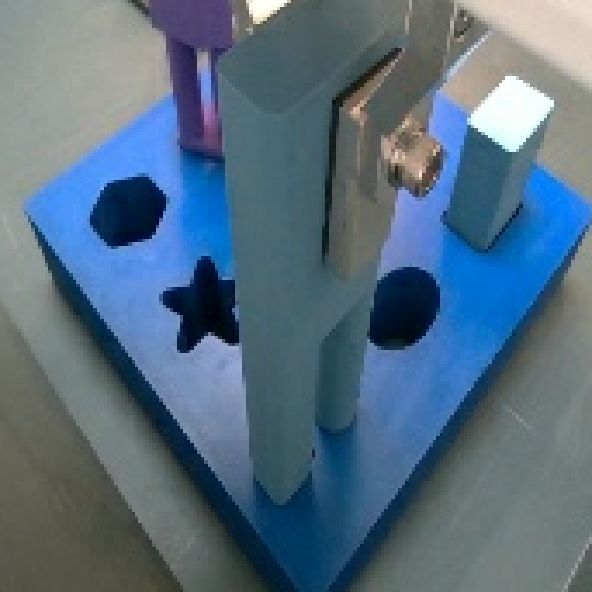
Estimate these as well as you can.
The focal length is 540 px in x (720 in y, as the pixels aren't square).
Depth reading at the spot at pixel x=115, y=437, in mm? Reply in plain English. It's 291 mm away.
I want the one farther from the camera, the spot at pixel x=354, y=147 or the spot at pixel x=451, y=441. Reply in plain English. The spot at pixel x=451, y=441, I'd say.
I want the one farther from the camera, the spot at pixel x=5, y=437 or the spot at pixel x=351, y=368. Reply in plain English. That would be the spot at pixel x=5, y=437.
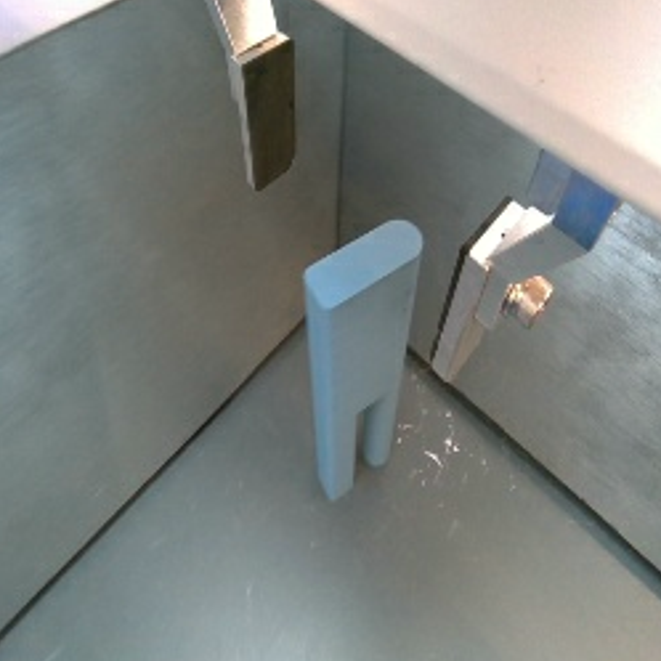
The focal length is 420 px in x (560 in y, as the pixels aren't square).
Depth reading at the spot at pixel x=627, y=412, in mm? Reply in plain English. It's 256 mm away.
